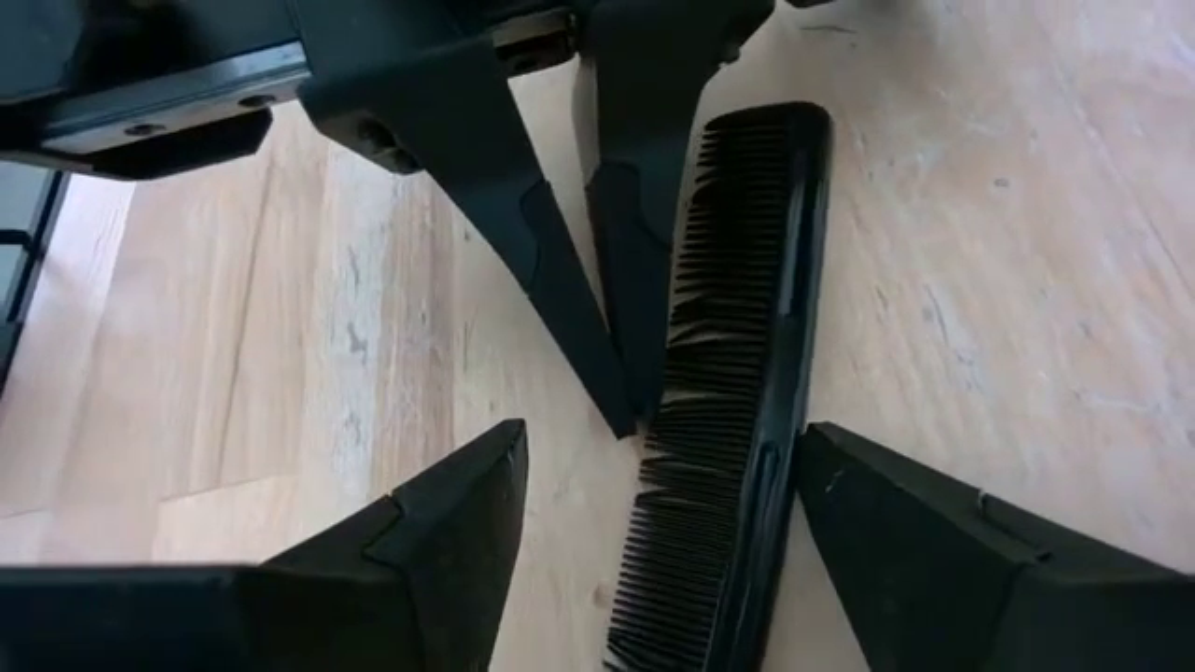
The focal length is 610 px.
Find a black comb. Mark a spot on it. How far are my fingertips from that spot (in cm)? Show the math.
Where the fingertips would meet: pixel (662, 444), depth ≈ 10.9 cm
Black comb: pixel (702, 553), depth ≈ 10.8 cm
Ahead = object depth − fingertip depth = 10.8 − 10.9 = -0.1 cm
Right of the fingertips ≈ 0.7 cm
Down from the fingertips ≈ 1.9 cm
Total distance = √(ahead² + right² + down²) = √((-0.1)² + 0.7² + 1.9²) = 2.0 cm
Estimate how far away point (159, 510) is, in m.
0.170
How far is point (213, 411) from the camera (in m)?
0.176
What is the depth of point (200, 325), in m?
0.193
